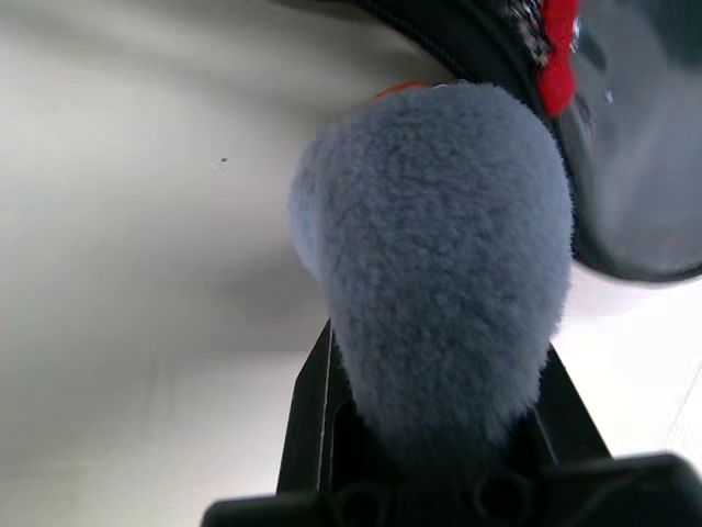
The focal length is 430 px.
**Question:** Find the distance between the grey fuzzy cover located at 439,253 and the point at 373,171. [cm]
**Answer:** Approx. 1.4cm

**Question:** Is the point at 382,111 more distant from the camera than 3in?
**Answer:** No

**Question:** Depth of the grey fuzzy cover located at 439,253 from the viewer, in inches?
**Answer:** Approx. 2.1in

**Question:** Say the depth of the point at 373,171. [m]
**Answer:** Approx. 0.058m

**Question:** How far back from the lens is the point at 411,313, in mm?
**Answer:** Approx. 54mm

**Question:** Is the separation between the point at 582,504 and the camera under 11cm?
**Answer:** Yes

